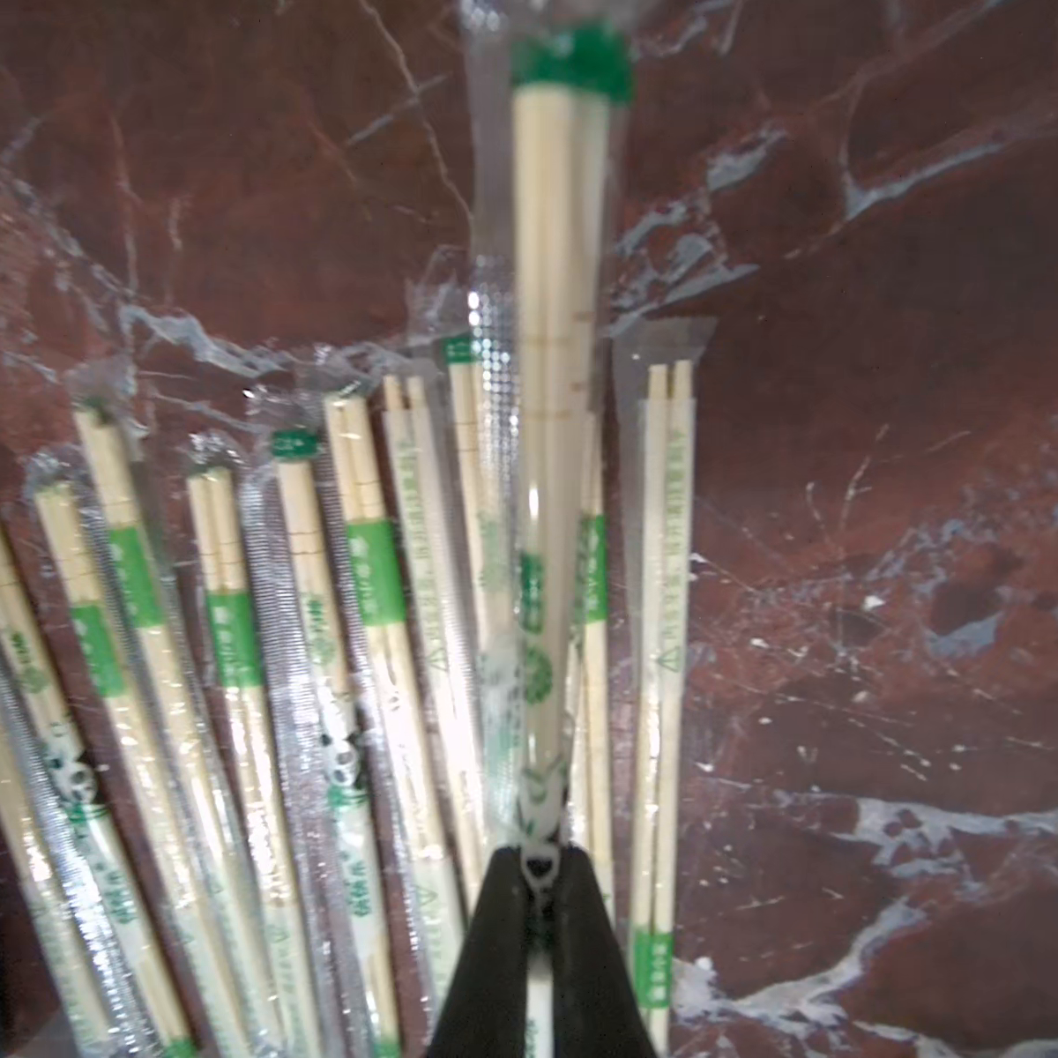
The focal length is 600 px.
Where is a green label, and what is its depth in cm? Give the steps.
Position in the image: (374, 563)
Edges: (367, 521), (385, 624)
Size in pixels = √((385 − 367)² + (624 − 521)²) = 105 px
Real size ≈ 2.7 cm
Distance from the camera = focal length × real size / size in pixels = 600 × 2.7 / 105 = 15.4 cm
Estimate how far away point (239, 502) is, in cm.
16.4
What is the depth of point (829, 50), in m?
0.13
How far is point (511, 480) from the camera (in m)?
0.15
